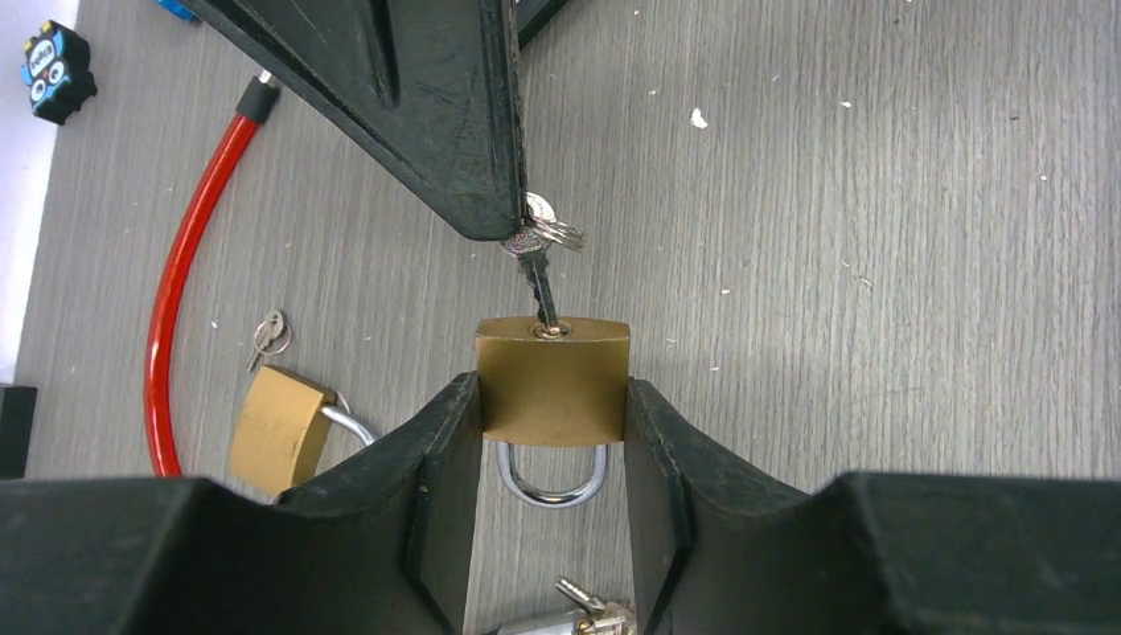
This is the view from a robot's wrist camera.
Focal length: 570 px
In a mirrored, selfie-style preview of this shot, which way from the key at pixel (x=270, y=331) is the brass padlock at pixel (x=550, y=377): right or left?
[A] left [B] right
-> [A]
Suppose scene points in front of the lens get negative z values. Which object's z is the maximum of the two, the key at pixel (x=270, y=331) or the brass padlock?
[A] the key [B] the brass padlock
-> [B]
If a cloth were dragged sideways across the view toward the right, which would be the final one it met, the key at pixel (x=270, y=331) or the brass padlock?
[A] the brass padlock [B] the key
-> [A]
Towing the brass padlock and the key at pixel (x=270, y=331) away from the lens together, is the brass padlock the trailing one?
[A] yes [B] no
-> [A]
